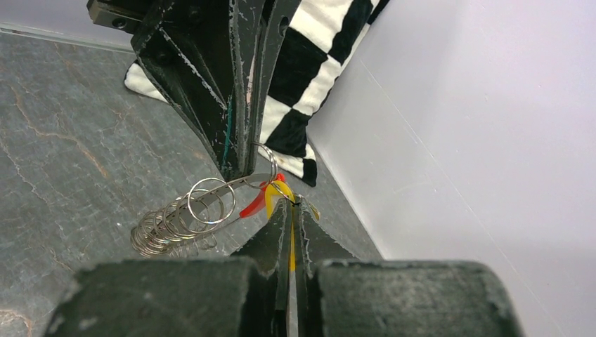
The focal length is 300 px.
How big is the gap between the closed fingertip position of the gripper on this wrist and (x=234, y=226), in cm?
42.0

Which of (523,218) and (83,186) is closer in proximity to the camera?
(83,186)

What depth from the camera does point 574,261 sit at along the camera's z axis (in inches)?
21.69

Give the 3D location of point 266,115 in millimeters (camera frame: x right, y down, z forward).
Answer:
(-63, -112, 633)

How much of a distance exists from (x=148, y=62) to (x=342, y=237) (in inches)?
24.60

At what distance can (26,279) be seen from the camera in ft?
1.102

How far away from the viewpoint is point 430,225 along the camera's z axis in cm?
71.0

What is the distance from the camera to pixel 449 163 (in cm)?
67.1

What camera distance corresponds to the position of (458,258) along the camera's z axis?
26.66 inches

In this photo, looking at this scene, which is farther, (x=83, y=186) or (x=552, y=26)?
(x=552, y=26)

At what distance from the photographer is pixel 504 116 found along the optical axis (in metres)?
0.597

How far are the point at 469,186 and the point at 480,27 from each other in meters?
0.327

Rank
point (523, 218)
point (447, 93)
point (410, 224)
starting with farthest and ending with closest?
point (410, 224), point (447, 93), point (523, 218)

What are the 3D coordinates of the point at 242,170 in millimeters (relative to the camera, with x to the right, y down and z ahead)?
(-27, 0, 152)

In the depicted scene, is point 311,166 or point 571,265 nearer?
point 571,265

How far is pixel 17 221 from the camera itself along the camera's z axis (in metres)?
0.360

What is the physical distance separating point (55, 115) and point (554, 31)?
84.8 centimetres

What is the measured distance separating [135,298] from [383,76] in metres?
0.790

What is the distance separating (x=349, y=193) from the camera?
82.4 centimetres

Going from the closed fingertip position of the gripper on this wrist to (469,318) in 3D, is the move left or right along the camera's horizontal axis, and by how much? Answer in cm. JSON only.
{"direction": "right", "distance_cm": 1.9}

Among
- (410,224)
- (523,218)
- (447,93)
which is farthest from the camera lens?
(410,224)

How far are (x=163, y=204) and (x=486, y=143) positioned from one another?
629 mm

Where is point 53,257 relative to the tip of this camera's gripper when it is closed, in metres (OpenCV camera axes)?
(-0.290, 0.089, 0.211)

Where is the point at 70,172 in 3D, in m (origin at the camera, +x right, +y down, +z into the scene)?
(-0.320, 0.004, 0.427)

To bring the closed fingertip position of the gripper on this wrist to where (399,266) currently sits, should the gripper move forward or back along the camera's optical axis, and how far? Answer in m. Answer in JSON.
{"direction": "back", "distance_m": 0.116}

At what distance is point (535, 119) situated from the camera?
1.864ft

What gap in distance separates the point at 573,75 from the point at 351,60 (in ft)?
1.475
